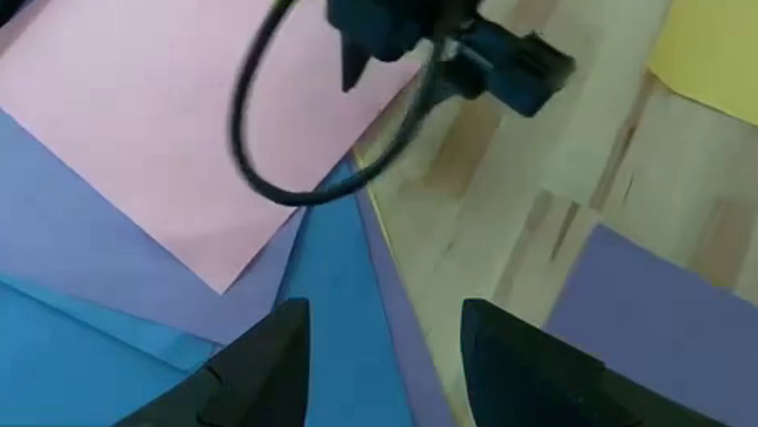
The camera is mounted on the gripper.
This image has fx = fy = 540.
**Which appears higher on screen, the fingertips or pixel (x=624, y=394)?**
The fingertips.

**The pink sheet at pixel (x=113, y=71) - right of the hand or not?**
No.

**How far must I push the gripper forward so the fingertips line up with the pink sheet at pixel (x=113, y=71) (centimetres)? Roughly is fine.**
35 cm.

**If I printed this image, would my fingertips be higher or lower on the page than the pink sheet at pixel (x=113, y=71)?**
Lower.

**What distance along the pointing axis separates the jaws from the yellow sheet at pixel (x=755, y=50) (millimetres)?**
314 mm.

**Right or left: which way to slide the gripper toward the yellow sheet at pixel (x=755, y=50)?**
Right.

